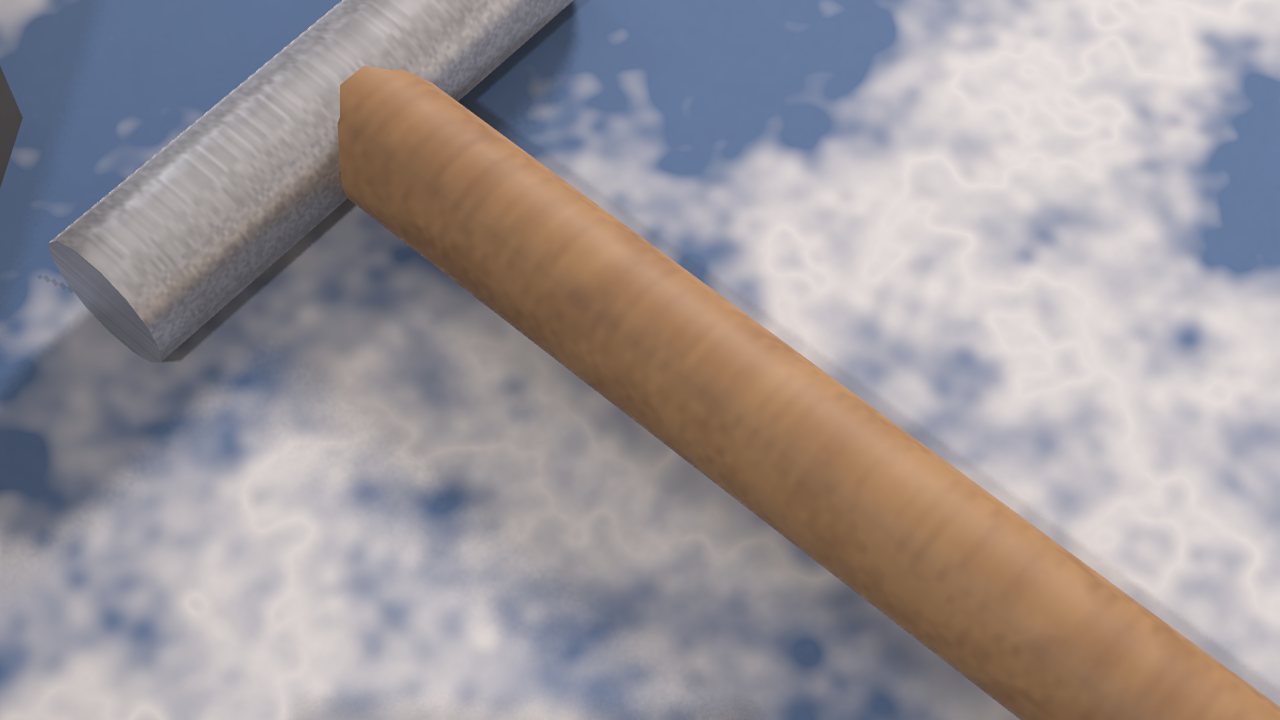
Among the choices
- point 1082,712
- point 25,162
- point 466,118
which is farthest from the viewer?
point 25,162

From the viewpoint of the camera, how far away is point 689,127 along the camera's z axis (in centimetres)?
38.3

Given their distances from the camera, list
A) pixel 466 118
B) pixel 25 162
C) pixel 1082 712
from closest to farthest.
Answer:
pixel 1082 712
pixel 466 118
pixel 25 162

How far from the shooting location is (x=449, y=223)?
347 mm

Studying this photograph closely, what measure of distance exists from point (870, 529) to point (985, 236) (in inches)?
3.01

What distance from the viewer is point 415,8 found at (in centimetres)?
36.4

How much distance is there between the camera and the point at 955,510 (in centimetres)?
31.6

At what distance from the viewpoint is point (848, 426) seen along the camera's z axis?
1.062 feet

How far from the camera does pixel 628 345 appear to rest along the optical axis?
1.094 feet

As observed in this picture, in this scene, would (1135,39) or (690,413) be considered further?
(1135,39)

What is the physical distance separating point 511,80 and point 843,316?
0.078m

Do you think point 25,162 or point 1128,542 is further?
point 25,162

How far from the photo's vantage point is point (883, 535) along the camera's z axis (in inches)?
12.47

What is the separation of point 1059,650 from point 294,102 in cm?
15.5

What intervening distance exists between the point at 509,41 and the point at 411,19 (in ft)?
0.069

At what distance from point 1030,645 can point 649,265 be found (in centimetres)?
8.6

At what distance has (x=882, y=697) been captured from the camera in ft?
1.078

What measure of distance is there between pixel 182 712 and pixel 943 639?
0.119 m

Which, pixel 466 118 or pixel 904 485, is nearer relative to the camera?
pixel 904 485

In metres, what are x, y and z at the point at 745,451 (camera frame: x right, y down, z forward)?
(0.016, 0.014, 0.326)

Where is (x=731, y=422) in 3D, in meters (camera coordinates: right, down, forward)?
(0.014, 0.010, 0.327)

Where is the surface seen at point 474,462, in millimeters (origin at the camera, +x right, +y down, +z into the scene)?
(-28, 17, 349)

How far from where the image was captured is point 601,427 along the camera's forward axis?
0.352m
